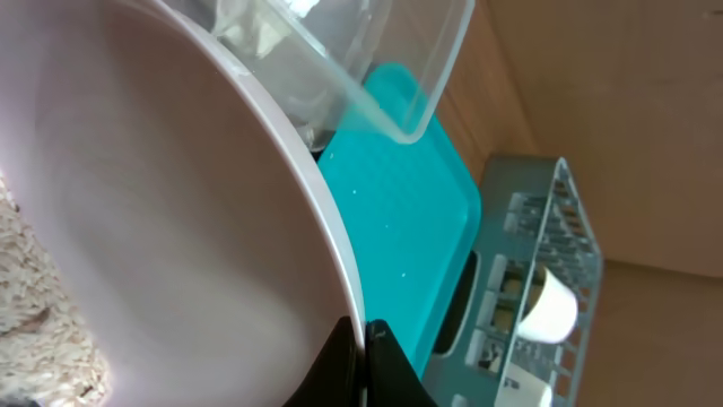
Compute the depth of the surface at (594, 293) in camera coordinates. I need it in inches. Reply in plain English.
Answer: That's 32.9 in.
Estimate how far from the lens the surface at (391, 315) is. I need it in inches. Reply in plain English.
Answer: The depth is 16.8 in.
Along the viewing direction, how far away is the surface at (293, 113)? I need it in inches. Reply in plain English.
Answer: The depth is 11.3 in.
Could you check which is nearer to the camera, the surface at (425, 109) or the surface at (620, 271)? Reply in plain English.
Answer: The surface at (425, 109) is nearer.
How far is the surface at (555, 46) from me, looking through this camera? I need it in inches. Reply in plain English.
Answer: Approximately 21.0 in.
